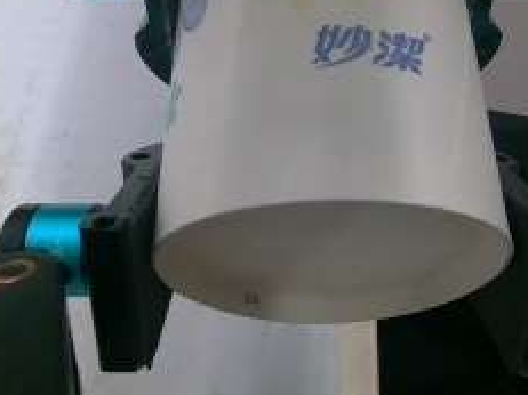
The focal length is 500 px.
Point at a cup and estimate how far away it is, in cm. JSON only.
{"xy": [323, 115], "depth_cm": 6.2}
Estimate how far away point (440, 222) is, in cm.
6.5
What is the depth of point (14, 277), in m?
0.067
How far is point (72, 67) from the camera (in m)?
0.233
